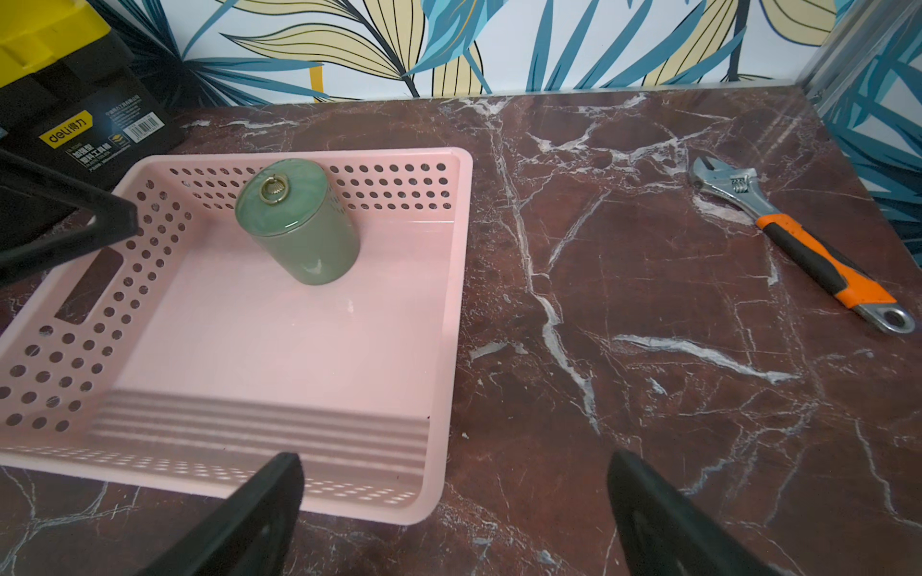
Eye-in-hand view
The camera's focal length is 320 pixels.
Move the end effector until it points at the yellow-green canister at (x=289, y=210) — how far in each direction, sideways and vertical? Use inches. No need to be exact.

left 5 inches and up 1 inch

quick check: the pink basket at (x=219, y=365) left or right of the tool tip

left

Is the pink basket at (x=219, y=365) beyond where the jaws end up after a 4 inches advance along their pointing direction?

yep

How far must the end effector move forward until its tips are level with the yellow-green canister at (x=289, y=210)? Use inches. No need to be exact.

8 inches

